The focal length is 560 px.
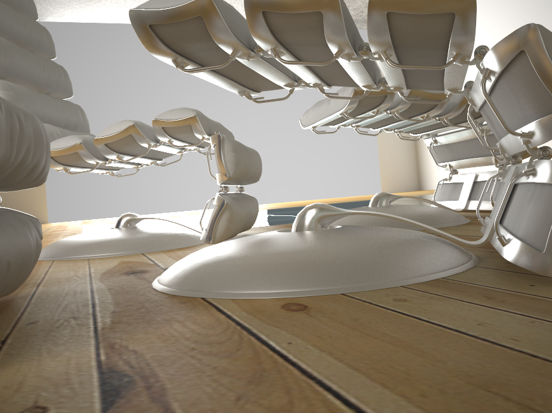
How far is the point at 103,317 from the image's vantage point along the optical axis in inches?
27.1

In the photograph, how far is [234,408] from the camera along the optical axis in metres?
0.36

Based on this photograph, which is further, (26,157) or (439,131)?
(439,131)

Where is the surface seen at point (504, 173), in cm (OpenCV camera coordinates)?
(42, -6, 102)

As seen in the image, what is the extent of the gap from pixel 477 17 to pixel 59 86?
6.25m

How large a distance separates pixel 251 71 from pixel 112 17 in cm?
645

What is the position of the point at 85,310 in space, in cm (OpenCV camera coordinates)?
(-25, 14, 75)

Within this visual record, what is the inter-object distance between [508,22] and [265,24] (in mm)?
6603

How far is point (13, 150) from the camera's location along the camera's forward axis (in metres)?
0.70

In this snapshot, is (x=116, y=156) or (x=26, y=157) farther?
(x=116, y=156)

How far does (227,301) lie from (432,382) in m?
0.39

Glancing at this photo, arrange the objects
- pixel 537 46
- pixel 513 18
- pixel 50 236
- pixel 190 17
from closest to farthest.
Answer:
pixel 537 46 < pixel 190 17 < pixel 50 236 < pixel 513 18

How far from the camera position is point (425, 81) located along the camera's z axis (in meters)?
0.99

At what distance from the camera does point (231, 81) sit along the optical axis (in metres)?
1.04

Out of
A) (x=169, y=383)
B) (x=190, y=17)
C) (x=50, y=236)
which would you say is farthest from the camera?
(x=50, y=236)

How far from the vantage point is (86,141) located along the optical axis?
1.53 m

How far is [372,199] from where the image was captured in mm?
1785

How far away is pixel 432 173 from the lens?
26.6ft

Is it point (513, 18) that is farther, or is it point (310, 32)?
point (513, 18)

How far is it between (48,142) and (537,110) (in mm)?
707

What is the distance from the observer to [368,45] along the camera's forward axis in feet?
2.59

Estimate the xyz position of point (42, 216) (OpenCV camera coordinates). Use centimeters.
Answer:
(-278, 12, 673)

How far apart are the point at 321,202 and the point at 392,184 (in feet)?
8.73
